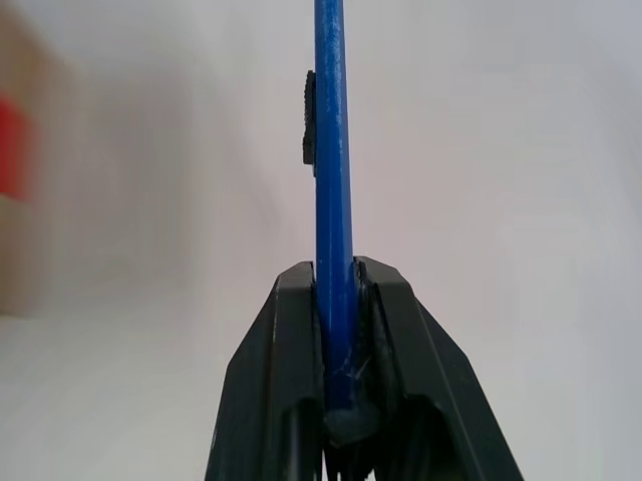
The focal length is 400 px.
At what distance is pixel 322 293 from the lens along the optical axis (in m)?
0.07

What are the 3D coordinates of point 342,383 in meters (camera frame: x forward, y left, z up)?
(0.067, -0.005, -0.025)

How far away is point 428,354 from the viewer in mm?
62

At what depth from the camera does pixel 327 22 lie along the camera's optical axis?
9.3 centimetres

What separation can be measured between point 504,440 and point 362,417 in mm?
21

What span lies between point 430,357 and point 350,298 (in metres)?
0.02

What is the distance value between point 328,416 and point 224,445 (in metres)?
0.02

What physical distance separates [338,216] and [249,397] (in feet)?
0.13

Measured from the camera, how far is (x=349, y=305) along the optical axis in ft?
0.24

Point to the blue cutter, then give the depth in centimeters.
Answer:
(333,170), 8.5 centimeters

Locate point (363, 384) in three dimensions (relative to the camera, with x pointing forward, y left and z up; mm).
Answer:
(67, -9, -25)

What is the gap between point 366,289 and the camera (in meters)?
0.08

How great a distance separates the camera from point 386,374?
6.1 cm

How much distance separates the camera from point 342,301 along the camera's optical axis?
73 millimetres

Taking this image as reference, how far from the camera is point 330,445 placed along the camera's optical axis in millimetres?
62
